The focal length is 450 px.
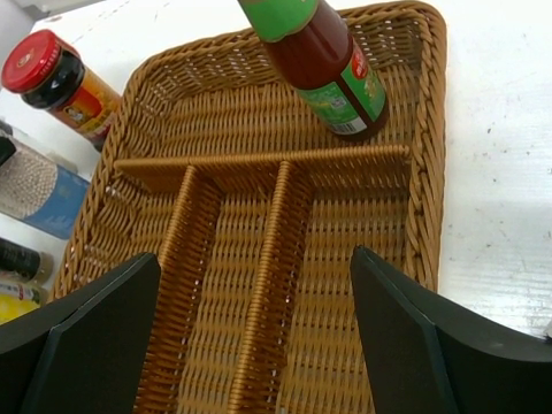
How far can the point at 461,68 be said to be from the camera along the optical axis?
0.36 metres

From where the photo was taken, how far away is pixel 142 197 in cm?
43.1

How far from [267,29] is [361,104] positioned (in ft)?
0.31

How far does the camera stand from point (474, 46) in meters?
0.36

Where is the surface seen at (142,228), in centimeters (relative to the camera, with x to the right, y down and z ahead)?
(-12.6, 2.0, 42.3)

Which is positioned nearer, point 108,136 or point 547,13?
point 547,13

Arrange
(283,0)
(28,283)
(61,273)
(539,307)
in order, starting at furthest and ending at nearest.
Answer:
(28,283)
(61,273)
(539,307)
(283,0)

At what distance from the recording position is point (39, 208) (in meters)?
0.37

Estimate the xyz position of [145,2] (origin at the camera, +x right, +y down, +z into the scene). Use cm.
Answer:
(-17.8, -27.8, 60.5)

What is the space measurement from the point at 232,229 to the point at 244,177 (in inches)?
1.92

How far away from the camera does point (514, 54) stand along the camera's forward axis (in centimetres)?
34.3

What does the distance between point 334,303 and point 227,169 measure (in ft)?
0.42

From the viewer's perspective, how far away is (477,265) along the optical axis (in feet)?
0.96

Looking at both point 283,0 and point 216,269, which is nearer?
point 283,0

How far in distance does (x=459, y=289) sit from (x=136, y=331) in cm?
23.1

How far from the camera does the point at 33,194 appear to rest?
360mm

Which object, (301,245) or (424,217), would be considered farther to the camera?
(301,245)

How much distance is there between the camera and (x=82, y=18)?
667 mm

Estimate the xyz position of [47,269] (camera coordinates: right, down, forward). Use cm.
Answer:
(-23.8, 6.5, 46.5)

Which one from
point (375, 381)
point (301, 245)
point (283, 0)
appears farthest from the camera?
point (301, 245)

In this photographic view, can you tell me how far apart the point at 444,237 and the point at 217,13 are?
37.6 cm

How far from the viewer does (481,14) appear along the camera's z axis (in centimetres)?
37.0

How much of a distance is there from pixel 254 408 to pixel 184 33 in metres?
0.43
